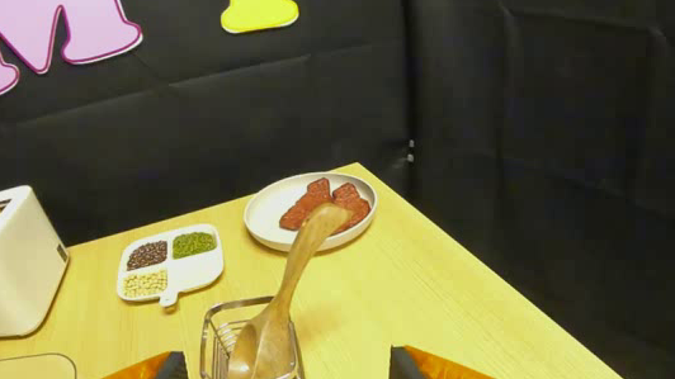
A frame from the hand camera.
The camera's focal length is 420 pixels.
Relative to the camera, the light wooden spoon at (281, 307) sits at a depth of 11 inches.
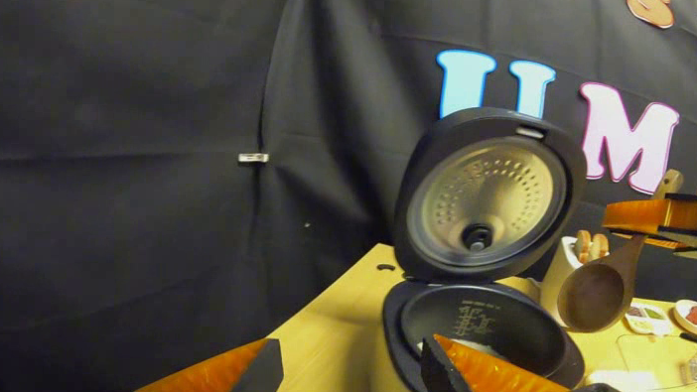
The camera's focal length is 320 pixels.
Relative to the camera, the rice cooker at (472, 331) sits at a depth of 16 inches.
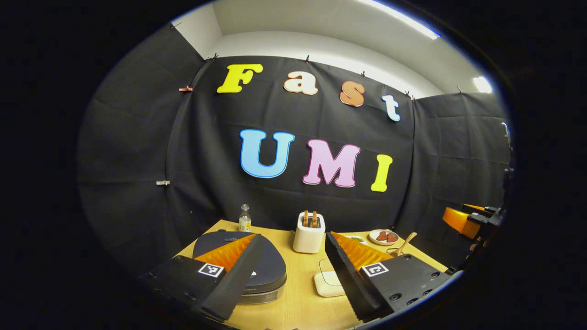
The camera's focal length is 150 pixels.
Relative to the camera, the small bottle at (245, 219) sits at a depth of 27 inches.
